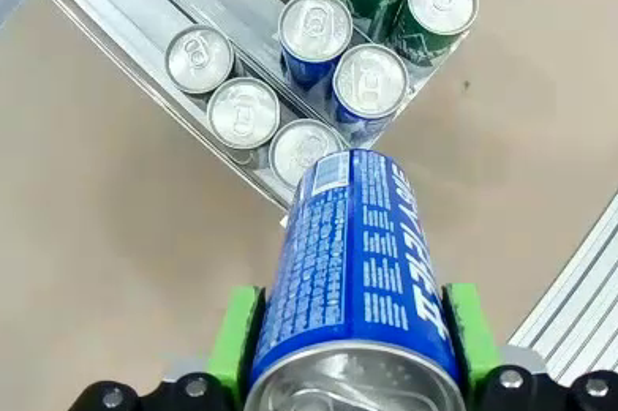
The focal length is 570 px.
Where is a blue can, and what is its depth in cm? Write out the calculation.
Position in the image: (316, 27)
Edge pixels: (281, 46), (351, 32)
Size in pixels = √((351 − 281)² + (46 − 32)²) = 71 px
Actual size ≈ 4.9 cm
Distance from the camera = focal length × actual size ÷ size in pixels = 570 × 4.9 ÷ 71 = 39.3 cm
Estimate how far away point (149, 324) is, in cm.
49.0
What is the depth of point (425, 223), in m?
0.52
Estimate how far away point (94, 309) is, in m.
0.49
